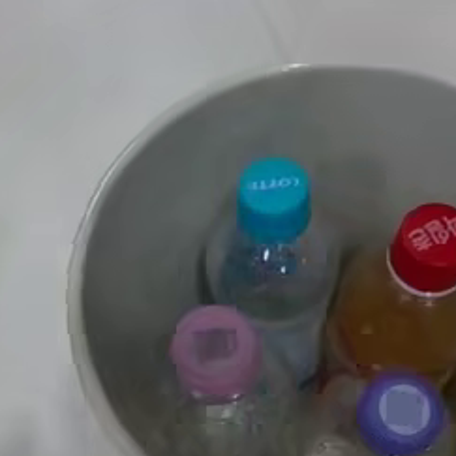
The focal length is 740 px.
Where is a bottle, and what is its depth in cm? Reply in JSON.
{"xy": [271, 256], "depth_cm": 32.0}
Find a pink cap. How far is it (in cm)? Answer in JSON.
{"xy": [214, 351], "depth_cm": 27.4}
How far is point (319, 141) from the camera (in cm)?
34.4
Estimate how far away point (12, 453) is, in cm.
49.3
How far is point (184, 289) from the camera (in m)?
0.369
